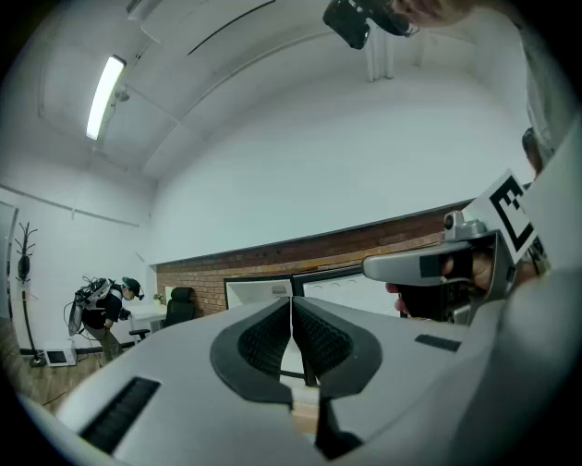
Find the real distance, not the image one, between the spot at (283, 234) and the spot at (247, 132). A rough figure will do. Write numbers in words.
=> One thousand two hundred eight millimetres.
What distance separates the spot at (376, 245) from the camera? A rough figure will do. Write numbers in words.
=> Seven hundred ninety-three millimetres.
Camera distance of the spot at (283, 234)? A rough figure will do. Write numbers in words.
=> Nine hundred fourteen millimetres.
Who's farther from the camera here, the spot at (386, 273) or the spot at (389, 118)?
=> The spot at (389, 118).
What's the range from the camera to the spot at (244, 231)? A rough figure will do. Write numbers in words.
=> One thousand thirty-five millimetres.
Need depth of the spot at (247, 132) from the camera. A rough figure will do. Write numbers in words.
=> One thousand two hundred sixty-two millimetres.
